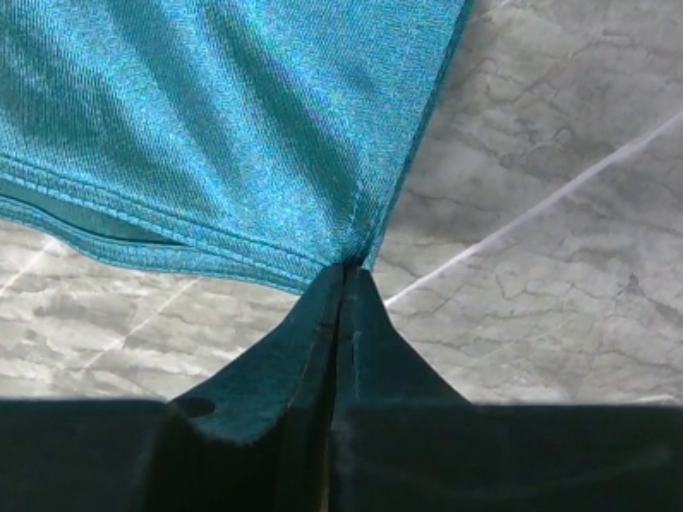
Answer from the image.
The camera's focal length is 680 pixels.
distance camera to point column 356, row 30 = 0.136 meters
depth reading for point column 249, row 253 = 0.176 meters
camera proximity point column 675, row 169 vs point column 457, row 304 = Point column 675, row 169
point column 675, row 169 → point column 457, row 304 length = 0.066 meters
point column 337, row 12 depth estimate = 0.134 meters
point column 36, row 4 observed depth = 0.141 meters
camera-to-point column 112, row 79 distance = 0.150 meters
